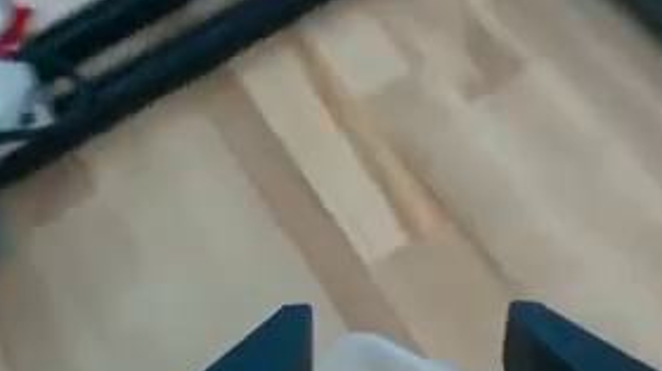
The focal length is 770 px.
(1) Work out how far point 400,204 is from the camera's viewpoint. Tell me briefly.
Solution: Roughly 14.9 inches.
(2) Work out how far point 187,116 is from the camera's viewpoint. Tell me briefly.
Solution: Roughly 16.7 inches.
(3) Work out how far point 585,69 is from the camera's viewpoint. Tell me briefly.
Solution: Roughly 15.9 inches.
